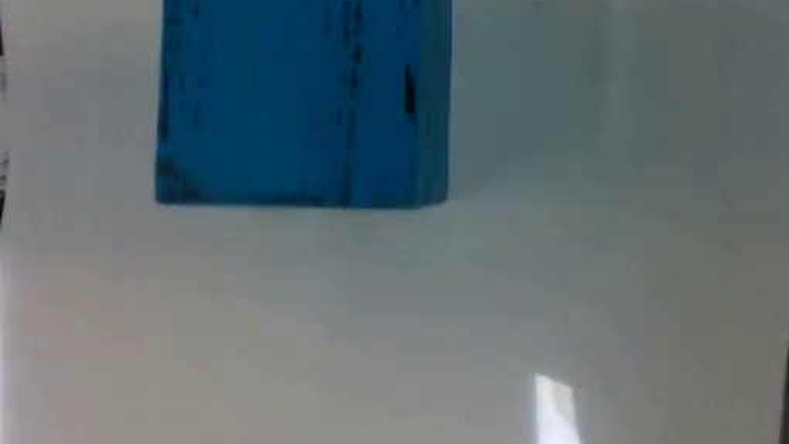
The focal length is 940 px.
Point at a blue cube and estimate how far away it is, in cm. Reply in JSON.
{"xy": [302, 71], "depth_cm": 17.5}
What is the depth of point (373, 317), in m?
0.221
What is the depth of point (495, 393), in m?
0.218
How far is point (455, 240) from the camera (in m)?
0.221
